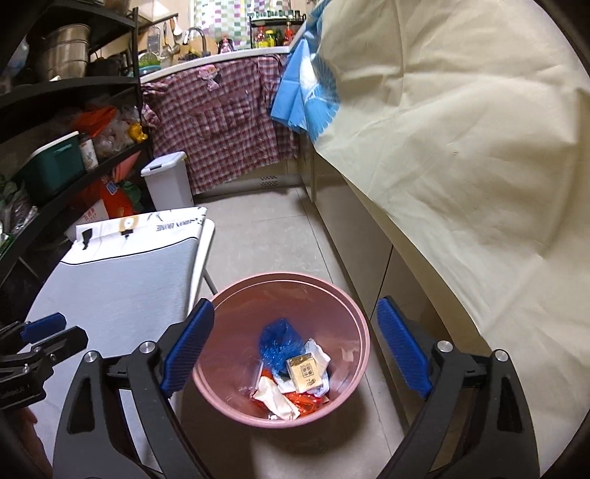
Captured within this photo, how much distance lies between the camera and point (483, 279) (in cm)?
10.3

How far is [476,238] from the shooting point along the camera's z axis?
0.367 ft

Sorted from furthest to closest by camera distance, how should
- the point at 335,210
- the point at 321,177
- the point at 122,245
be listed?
the point at 321,177
the point at 335,210
the point at 122,245

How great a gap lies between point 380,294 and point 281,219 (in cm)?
72.0

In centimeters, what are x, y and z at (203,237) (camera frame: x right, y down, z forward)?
(-17.9, -0.9, 42.1)

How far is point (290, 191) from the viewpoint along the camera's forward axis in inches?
51.27

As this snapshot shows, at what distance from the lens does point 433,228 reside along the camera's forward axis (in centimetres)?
15.4

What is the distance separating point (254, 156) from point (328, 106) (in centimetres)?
79.8

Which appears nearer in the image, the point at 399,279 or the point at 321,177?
the point at 399,279

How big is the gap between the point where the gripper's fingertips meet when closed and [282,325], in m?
0.324

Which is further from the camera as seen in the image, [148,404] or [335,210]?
[335,210]

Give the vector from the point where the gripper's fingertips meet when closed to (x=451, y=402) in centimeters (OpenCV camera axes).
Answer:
(4.3, 0.9, -9.0)

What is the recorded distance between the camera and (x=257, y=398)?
350 millimetres

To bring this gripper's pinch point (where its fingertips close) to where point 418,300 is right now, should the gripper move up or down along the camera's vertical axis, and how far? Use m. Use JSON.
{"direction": "down", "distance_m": 0.047}

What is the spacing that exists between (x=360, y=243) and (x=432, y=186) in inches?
13.68

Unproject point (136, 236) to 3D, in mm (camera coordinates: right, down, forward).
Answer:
(-362, -12, 427)

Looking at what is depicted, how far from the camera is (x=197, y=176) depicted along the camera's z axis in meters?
1.135

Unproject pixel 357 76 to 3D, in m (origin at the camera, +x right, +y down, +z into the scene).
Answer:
(0.090, -0.235, 0.251)

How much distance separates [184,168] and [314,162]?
0.693 m

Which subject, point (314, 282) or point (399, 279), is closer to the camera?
point (399, 279)

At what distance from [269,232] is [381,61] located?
833 millimetres

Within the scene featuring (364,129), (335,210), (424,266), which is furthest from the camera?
(335,210)

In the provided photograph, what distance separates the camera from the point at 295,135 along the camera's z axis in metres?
1.057

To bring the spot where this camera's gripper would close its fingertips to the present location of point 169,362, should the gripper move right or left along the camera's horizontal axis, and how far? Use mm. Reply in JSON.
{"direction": "left", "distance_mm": 44}

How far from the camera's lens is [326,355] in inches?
15.91

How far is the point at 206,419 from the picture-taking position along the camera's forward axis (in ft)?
1.237
